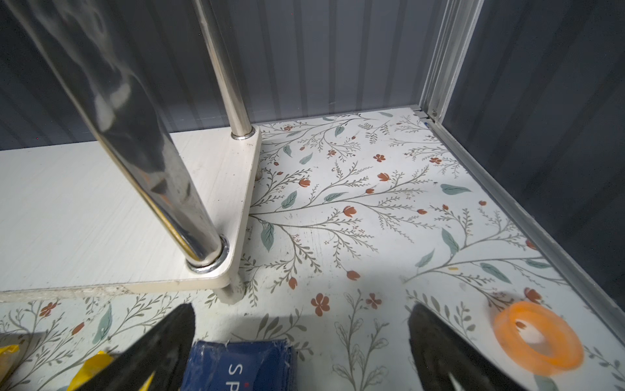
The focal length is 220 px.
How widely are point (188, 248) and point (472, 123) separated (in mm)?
440

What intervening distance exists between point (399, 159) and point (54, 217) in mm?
392

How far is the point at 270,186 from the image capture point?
30.1 cm

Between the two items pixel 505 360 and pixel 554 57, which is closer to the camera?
pixel 505 360

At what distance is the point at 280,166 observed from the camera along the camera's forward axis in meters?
0.33

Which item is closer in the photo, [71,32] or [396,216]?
[71,32]

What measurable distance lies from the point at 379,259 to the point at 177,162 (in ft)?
0.62

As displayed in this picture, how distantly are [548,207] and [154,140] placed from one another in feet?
1.31

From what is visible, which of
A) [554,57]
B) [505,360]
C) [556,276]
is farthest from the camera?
[554,57]

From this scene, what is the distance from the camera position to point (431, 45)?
0.39m

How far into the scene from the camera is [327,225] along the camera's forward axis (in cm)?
24.8

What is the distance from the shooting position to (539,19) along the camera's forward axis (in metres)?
0.25

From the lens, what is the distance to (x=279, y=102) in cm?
44.1

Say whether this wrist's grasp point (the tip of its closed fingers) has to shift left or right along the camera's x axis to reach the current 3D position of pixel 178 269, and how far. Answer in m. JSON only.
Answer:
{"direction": "left", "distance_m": 0.086}

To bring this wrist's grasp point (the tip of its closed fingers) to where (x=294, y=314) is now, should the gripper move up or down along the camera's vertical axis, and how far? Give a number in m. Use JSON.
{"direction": "down", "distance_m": 0.049}

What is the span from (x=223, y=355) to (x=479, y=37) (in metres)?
0.49

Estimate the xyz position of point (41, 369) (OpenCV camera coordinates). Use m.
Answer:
(-0.211, 0.136, 0.177)

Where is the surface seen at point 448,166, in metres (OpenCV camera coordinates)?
(0.198, -0.030, 0.294)

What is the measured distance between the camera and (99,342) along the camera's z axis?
0.614 ft

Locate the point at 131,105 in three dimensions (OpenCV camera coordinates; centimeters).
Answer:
(-6.9, -3.3, 9.0)

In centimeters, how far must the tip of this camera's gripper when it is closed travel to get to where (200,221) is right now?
8.2

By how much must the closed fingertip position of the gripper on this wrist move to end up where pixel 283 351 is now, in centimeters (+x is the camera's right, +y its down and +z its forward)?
(-1.0, 4.9, 5.0)

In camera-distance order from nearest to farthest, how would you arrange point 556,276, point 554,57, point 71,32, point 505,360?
point 71,32, point 505,360, point 556,276, point 554,57

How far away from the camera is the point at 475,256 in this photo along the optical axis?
0.678 feet

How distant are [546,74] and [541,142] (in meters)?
0.07

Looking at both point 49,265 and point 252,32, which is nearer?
point 49,265

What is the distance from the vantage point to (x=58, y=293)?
0.16 meters
